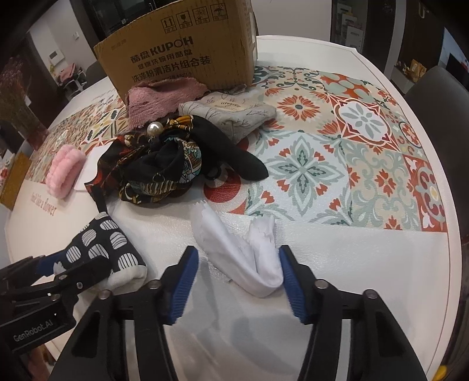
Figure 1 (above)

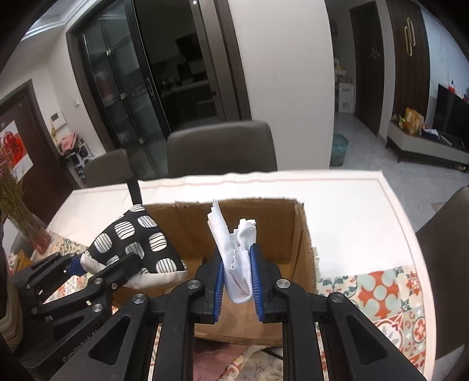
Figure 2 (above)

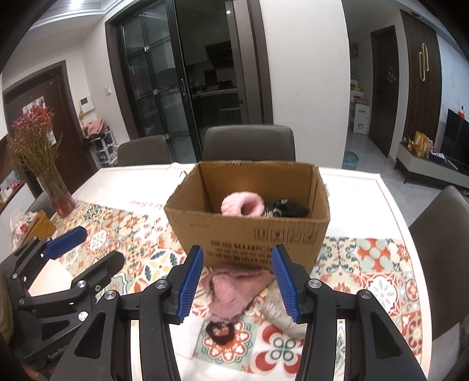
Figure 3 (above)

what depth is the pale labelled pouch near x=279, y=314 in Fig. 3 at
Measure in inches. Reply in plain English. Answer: It's 8.9 in away.
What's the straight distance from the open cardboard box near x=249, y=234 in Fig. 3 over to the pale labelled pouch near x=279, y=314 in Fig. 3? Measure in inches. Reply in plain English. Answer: roughly 5.2 in
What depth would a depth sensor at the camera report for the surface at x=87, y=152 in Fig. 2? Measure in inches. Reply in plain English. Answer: Estimated at 59.3 in.
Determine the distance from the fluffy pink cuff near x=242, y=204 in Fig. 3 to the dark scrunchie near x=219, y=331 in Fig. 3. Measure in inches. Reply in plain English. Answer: 9.0 in or so.
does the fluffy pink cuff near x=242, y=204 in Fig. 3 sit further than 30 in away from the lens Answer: Nope
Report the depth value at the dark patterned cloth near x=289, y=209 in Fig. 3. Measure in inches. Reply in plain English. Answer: Looks like 13.9 in.
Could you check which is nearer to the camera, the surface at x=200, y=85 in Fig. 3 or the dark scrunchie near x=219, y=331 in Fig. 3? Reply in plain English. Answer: Should be the dark scrunchie near x=219, y=331 in Fig. 3.
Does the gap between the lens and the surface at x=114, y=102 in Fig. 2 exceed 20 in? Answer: Yep
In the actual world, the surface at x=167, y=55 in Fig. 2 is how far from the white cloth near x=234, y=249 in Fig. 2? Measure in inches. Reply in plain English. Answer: Approximately 151.5 in.
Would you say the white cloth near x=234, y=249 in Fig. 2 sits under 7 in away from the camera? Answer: Yep
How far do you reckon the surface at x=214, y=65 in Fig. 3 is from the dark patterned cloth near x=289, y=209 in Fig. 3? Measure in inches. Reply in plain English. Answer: Around 149.3 in, point to point.
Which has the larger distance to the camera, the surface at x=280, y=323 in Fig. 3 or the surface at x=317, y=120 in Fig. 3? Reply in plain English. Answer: The surface at x=317, y=120 in Fig. 3.
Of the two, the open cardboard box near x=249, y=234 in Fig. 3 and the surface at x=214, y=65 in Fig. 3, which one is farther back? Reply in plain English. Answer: The surface at x=214, y=65 in Fig. 3, by depth.
